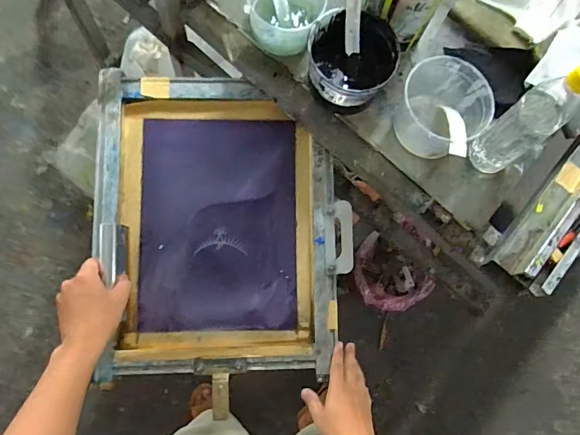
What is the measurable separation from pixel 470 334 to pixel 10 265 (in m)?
1.542

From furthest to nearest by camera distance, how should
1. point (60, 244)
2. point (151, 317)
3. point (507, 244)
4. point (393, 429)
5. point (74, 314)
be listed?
point (60, 244)
point (393, 429)
point (151, 317)
point (507, 244)
point (74, 314)

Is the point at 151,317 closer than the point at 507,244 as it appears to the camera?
No

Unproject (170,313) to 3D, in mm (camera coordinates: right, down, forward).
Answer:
(-204, 167, 720)

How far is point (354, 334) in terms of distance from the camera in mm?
1446

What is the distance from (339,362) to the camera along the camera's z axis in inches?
24.98

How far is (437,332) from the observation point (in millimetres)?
1368

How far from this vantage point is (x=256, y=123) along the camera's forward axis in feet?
2.550

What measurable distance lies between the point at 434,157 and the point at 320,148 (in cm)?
20.1

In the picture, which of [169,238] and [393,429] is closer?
[169,238]

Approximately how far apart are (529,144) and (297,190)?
0.368 m

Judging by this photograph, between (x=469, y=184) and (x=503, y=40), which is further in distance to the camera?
(x=503, y=40)

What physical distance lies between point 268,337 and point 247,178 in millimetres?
284

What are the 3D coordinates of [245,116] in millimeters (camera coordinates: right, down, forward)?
(-76, -174, 764)

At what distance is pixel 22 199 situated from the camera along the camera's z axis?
57.55 inches

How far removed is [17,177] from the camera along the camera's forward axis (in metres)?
1.467

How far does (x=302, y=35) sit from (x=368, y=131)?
0.554ft

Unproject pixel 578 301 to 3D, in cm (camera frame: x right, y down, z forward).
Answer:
(117.8, 34.4, 162.4)

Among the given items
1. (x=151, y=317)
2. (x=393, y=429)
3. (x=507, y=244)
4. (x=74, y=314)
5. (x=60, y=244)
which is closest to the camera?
(x=74, y=314)

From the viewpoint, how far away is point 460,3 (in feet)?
2.416

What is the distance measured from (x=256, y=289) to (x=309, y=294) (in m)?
0.093

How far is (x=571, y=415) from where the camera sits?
53.91 inches

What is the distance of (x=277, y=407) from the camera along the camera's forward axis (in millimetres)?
1192
